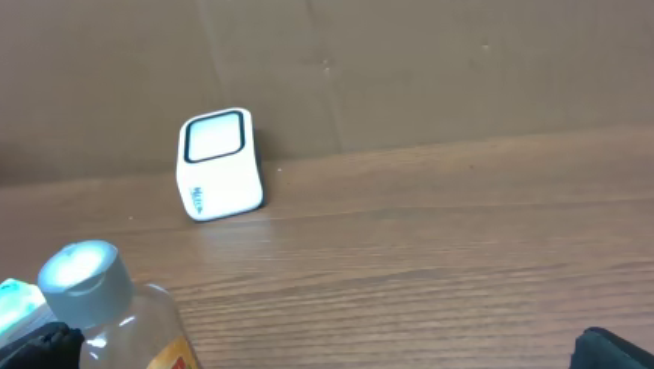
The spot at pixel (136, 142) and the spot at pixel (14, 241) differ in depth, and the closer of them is the spot at pixel (14, 241).
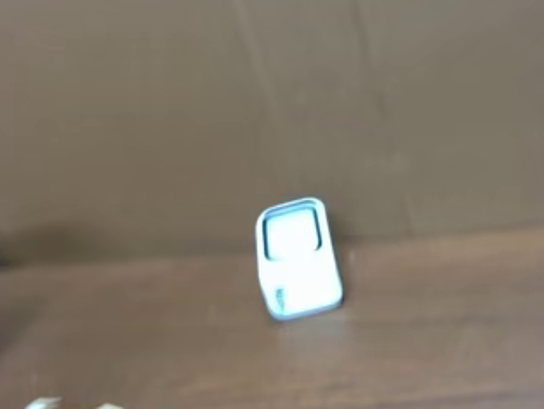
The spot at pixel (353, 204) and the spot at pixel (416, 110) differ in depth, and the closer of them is the spot at pixel (416, 110).
